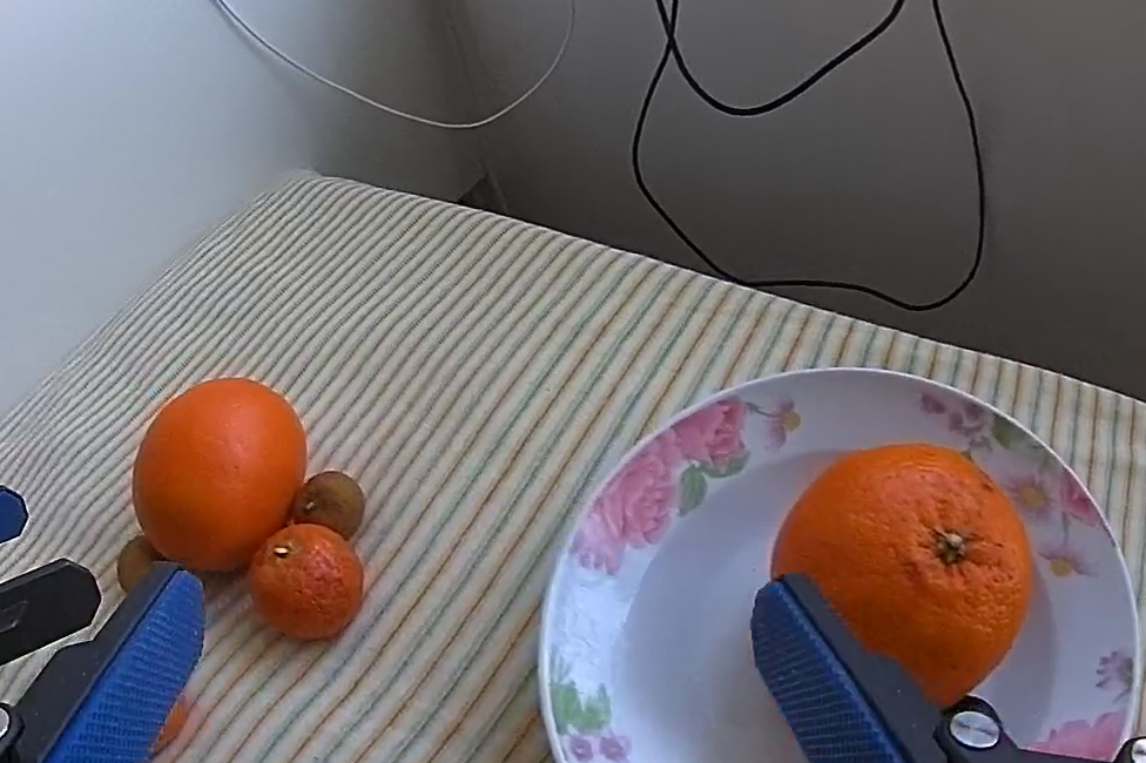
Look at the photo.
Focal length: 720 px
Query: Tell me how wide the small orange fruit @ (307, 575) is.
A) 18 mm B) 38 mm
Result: B
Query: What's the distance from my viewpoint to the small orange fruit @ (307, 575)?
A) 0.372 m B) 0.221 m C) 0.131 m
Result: B
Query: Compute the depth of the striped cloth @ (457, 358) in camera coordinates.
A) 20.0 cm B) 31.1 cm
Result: B
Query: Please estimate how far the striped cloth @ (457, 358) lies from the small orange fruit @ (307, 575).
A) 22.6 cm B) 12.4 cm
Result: B
